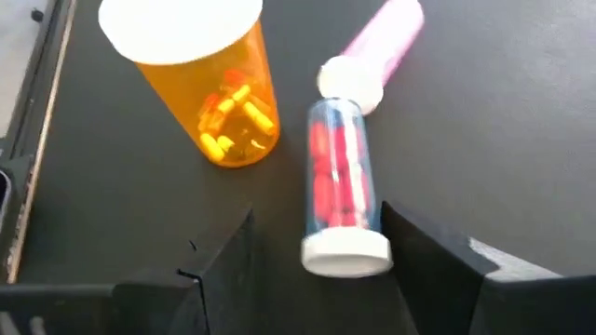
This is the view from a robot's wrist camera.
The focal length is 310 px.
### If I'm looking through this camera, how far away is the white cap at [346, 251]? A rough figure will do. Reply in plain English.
From the viewpoint of this photo, the white cap at [346, 251] is 8 cm away.

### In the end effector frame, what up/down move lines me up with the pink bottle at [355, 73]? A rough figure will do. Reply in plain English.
In the wrist camera image, the vertical offset of the pink bottle at [355, 73] from the gripper's pointing line is 5 cm up.

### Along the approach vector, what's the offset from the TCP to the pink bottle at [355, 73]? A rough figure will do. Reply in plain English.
Along the gripper's pointing direction, the pink bottle at [355, 73] lies ahead of the fingertips by 3 cm.

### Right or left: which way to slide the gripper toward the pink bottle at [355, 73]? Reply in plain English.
Relative to my fingers, the pink bottle at [355, 73] is on my right.

